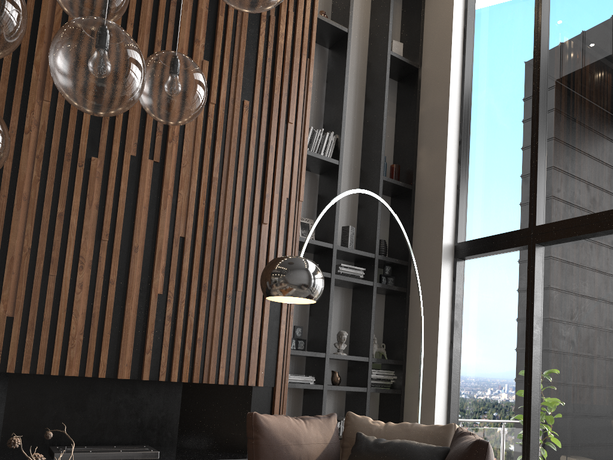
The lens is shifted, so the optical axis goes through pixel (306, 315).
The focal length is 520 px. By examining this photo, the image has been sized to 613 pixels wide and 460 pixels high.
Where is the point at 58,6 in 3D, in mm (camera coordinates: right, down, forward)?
(-1685, -2099, 3567)

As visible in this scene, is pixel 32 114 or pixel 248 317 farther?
pixel 248 317

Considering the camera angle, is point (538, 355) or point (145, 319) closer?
point (145, 319)

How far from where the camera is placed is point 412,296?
5.36 metres

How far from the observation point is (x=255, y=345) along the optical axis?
424cm

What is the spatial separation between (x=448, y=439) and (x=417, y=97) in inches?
154

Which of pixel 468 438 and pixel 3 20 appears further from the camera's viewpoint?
pixel 468 438

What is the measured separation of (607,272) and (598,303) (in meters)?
0.24

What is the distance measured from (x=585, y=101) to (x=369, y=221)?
2.10 m

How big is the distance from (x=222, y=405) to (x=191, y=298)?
94 cm

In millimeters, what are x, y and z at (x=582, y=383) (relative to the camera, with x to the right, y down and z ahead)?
(2129, 522, 4046)

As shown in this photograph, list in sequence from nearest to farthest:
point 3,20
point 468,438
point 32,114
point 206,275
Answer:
1. point 3,20
2. point 468,438
3. point 32,114
4. point 206,275

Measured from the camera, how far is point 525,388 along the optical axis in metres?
4.34

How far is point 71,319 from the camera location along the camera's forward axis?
3.53 meters

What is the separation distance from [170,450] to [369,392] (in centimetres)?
195

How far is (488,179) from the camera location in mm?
5058

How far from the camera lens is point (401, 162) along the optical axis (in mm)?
5711

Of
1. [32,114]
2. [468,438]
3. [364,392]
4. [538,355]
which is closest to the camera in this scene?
[468,438]

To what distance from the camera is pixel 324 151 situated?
4990mm

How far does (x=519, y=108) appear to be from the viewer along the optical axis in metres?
4.85

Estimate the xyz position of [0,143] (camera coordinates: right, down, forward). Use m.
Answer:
(-0.84, -0.47, 1.45)

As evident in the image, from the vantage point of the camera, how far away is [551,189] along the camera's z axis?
14.7ft

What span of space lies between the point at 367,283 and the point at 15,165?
309 centimetres
